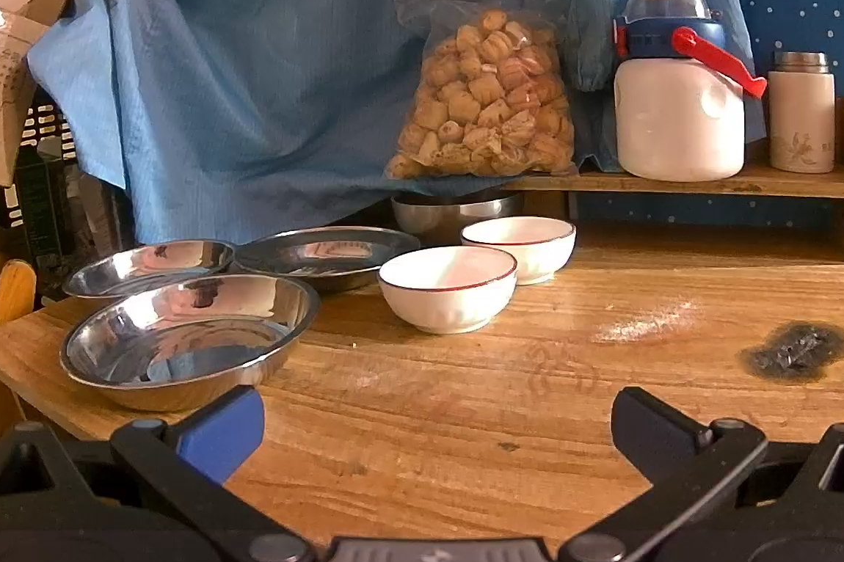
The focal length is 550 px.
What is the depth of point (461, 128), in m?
0.456
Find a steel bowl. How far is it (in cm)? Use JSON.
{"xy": [147, 268], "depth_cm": 43.9}
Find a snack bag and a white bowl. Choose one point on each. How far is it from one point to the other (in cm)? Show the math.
Snack bag: at (489, 112), depth: about 44.5 cm
White bowl: at (477, 291), depth: about 30.8 cm
Offset in the image plane: about 14.1 cm
Depth offset = 44.5 - 30.8 = 13.7 cm
Total distance = sqrt(offset in the image plane^2 + depth offset^2) = sqrt(14.1^2 + 13.7^2) = 19.7 cm
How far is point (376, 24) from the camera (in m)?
0.537
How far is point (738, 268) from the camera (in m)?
0.385
